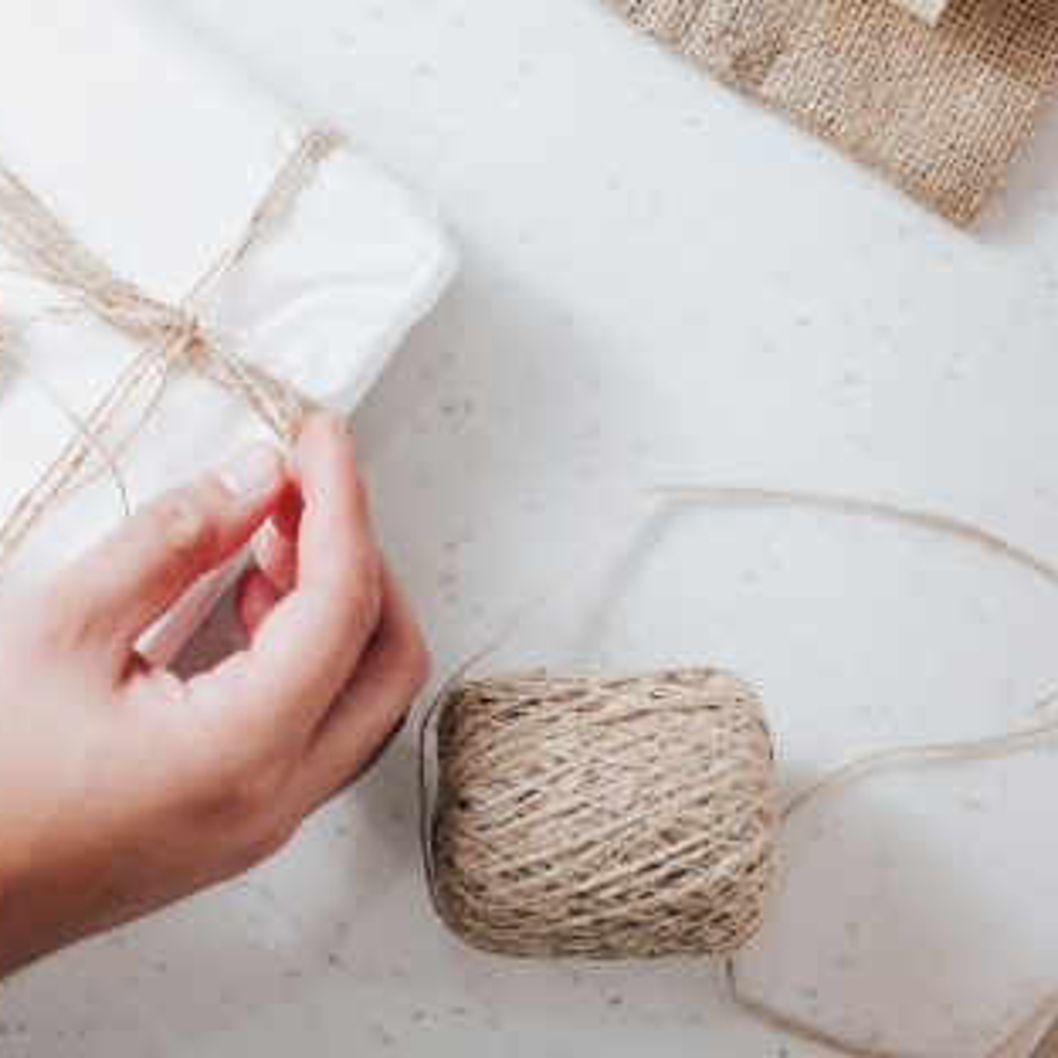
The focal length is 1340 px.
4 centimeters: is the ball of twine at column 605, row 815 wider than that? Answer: yes
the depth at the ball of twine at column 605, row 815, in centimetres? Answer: 33.2 centimeters
